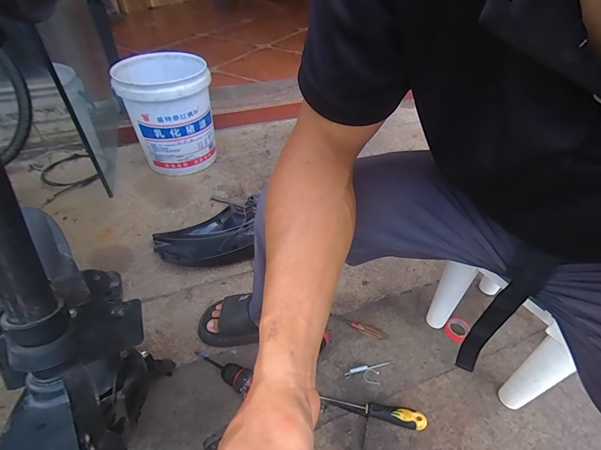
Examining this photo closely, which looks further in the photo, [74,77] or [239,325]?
[74,77]

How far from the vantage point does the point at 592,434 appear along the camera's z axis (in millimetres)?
607

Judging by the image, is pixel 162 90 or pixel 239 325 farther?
pixel 162 90

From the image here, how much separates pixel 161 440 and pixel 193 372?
0.125m

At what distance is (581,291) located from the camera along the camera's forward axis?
0.379 metres

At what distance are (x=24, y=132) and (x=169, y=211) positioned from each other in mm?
568

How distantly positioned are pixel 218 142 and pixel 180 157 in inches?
9.61

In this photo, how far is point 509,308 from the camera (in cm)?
46.0

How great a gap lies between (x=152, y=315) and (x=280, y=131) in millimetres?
908

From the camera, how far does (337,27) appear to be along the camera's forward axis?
0.738 feet

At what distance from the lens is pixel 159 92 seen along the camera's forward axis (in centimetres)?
94.4

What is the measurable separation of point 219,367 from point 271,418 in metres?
0.513

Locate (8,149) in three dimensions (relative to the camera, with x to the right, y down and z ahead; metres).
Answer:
(-0.943, -0.244, 1.069)

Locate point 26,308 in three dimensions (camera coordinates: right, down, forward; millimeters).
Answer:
(-187, 57, 226)

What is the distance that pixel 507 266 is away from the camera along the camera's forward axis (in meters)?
0.432

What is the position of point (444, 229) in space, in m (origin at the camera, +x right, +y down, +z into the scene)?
(0.190, 0.006, 0.438)

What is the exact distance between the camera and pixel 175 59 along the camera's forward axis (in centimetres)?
113.8

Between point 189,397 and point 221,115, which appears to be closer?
point 189,397

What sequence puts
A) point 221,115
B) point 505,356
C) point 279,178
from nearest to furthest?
point 279,178, point 505,356, point 221,115

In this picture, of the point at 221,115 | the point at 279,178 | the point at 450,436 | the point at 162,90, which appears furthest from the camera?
the point at 221,115

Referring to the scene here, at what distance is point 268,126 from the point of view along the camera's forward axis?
4.670ft

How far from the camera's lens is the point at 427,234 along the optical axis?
17.28 inches

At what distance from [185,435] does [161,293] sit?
33.2 cm
